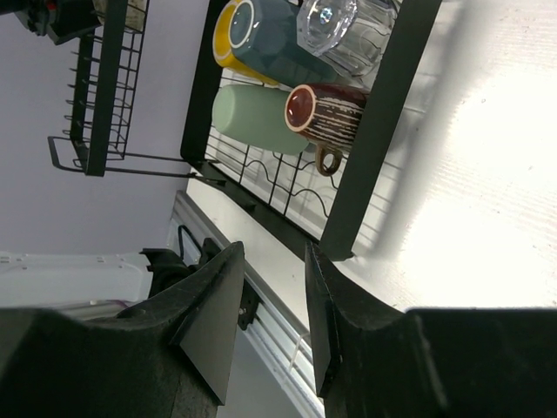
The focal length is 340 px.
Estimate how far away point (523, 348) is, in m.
0.031
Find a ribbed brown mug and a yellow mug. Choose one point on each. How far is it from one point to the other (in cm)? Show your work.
Ribbed brown mug: pixel (322, 112), depth: about 29.1 cm
Yellow mug: pixel (224, 58), depth: about 41.9 cm
Gap across the image: about 14.7 cm
Depth gap = 41.9 - 29.1 = 12.8 cm
Straight-line distance = sqrt(gap across the image^2 + depth gap^2) = sqrt(14.7^2 + 12.8^2) = 19.5 cm
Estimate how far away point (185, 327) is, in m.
0.071
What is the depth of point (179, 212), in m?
0.797
